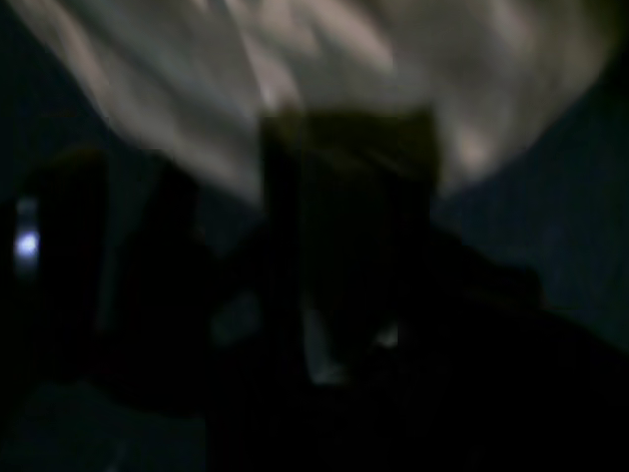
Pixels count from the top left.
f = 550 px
Operator: I want the depth gap: how far behind the spot at pixel (440,45) is the spot at pixel (66,3)? (Unit: millimetres)
Robot: 36 mm more distance.
Operator: From where this photo was taken, how far away is the spot at pixel (501,221)? (Unit: millimetres)
Robot: 133 mm or so.
Operator: What distance is the spot at pixel (425,37) from the camera at? (Unit: millimetres)
Robot: Looks like 134 mm.
